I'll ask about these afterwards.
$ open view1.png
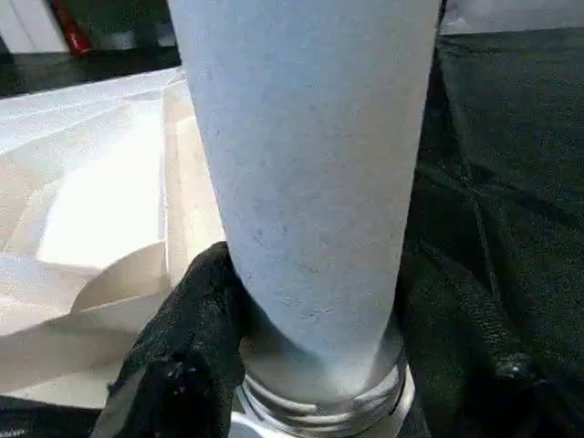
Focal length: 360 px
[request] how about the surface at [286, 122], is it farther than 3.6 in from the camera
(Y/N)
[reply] N
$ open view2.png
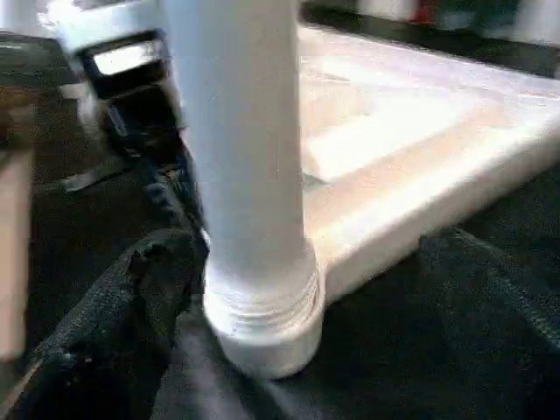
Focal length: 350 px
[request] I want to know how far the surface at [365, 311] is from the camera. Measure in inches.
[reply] Depth: 6.7 in.
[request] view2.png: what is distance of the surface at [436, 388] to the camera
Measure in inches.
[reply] About 5.5 in from the camera.
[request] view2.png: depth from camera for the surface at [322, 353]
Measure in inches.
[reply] Roughly 6.0 in.
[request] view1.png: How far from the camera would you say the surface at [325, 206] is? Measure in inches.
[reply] Close to 2.3 in.
